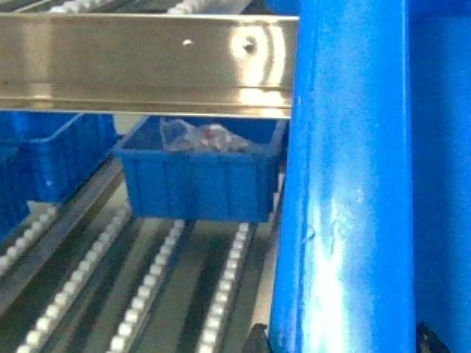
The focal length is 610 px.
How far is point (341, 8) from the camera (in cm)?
10.4
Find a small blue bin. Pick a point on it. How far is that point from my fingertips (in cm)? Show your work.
Where the fingertips would meet: pixel (342, 349), depth ≈ 10.0 cm
Small blue bin: pixel (174, 184), depth ≈ 125.3 cm
Forward = object depth − fingertip depth = 125.3 − 10.0 = 115.3 cm
Right of the fingertips ≈ -24.7 cm
Down from the fingertips ≈ -8.0 cm
Straight-line distance = √(forward² + right² + down²) = √(115.3² + (-24.7)² + (-8.0)²) = 118.2 cm
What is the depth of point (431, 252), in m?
0.21
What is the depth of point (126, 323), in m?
1.07
